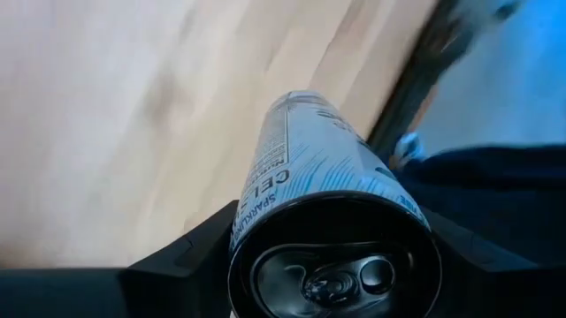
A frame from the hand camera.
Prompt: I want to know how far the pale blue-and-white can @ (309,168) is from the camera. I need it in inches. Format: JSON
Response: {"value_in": 3.2}

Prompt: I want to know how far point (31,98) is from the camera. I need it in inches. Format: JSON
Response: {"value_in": 9.9}

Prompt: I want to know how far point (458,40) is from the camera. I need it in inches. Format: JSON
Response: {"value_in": 12.1}

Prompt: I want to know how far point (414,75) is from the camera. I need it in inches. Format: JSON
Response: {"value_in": 13.5}

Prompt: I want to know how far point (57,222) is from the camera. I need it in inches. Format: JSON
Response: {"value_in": 10.7}

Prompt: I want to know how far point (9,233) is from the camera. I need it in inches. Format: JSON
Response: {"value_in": 10.4}

